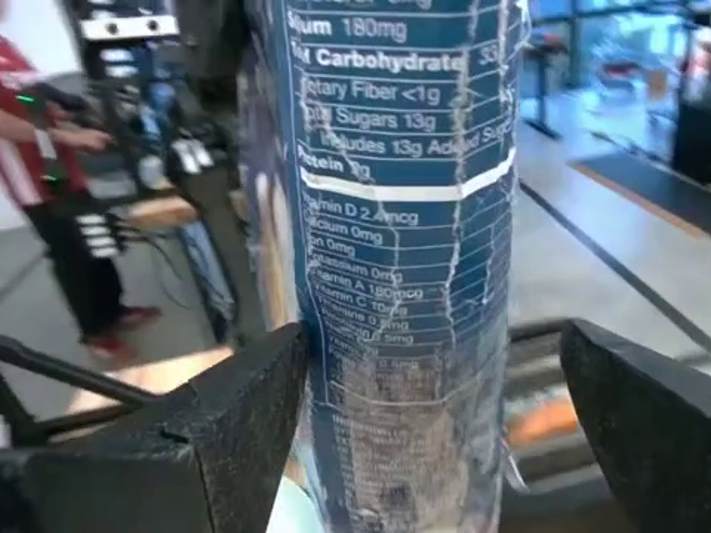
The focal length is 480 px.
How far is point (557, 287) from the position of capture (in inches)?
96.50

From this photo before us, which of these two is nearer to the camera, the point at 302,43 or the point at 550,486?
the point at 302,43

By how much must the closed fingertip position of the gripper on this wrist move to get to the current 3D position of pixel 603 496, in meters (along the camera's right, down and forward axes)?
(0.185, 0.173, 0.276)

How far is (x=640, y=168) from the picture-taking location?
143.49 inches

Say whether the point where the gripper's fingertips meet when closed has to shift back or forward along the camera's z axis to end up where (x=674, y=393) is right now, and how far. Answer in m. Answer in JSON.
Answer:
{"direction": "back", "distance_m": 0.040}

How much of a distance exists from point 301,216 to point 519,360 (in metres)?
0.515

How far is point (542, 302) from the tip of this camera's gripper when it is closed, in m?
2.436

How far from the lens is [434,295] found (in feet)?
0.305

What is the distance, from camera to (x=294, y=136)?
8.9 centimetres

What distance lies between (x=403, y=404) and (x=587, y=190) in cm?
379.0

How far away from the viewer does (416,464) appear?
107 mm

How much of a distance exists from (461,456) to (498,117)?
0.244 feet

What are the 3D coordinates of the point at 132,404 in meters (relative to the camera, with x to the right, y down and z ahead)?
(-0.331, 0.207, 0.757)

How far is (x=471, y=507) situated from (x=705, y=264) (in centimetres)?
290.3

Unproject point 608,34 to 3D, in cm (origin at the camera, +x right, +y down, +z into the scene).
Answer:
(202.0, -185.9, 369.3)

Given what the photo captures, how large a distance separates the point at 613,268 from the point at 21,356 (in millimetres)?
2587

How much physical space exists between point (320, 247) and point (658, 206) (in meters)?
3.583

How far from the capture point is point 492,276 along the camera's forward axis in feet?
0.314

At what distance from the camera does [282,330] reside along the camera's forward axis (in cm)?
10.2

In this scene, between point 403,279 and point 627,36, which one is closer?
point 403,279

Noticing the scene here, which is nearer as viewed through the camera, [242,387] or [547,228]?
[242,387]

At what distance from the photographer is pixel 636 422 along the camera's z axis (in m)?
0.076

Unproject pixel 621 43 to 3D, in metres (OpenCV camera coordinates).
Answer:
(2.136, -1.795, 3.698)

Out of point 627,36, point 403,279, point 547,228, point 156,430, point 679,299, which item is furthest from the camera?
point 627,36

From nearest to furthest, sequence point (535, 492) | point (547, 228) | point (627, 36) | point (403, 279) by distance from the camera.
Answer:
point (403, 279), point (535, 492), point (547, 228), point (627, 36)

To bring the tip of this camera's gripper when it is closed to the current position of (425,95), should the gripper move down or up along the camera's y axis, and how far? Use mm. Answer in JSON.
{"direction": "up", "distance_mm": 46}

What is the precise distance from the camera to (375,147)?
3.28 inches
